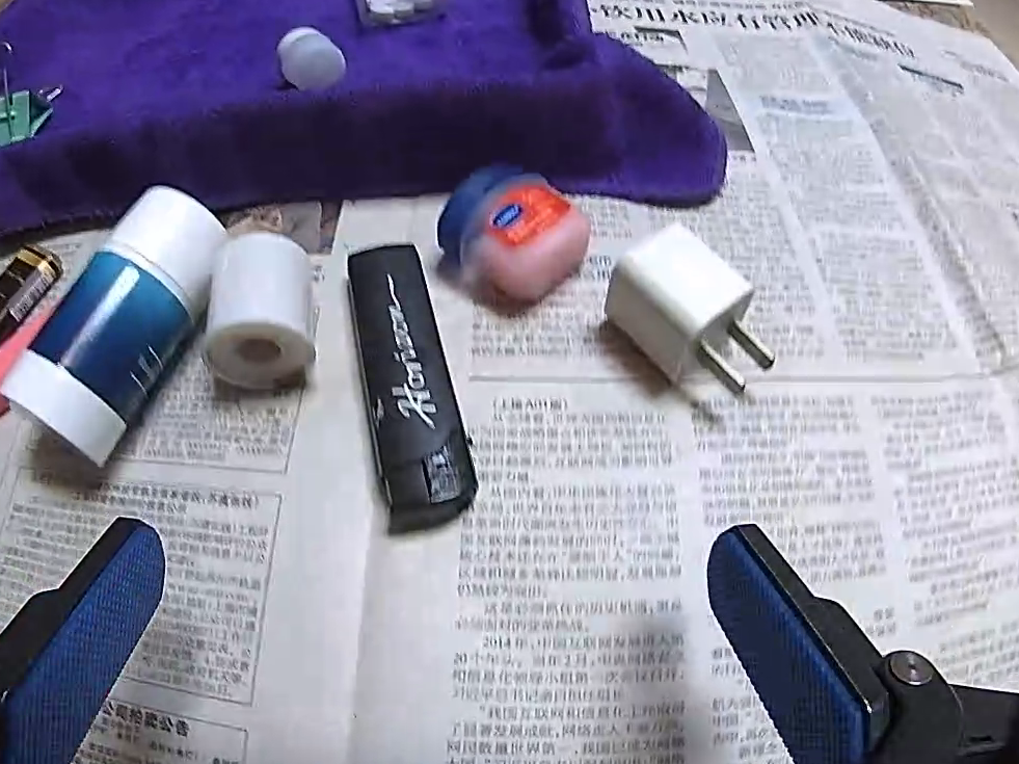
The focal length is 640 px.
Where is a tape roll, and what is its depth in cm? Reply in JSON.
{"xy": [260, 309], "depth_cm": 15.1}
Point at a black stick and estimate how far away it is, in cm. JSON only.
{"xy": [410, 387], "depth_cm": 15.4}
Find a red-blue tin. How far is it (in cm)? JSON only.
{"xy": [511, 231], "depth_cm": 17.0}
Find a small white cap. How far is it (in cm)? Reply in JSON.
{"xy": [311, 58], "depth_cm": 22.7}
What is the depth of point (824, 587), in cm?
12.5
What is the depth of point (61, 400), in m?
0.137
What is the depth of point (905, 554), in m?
0.126
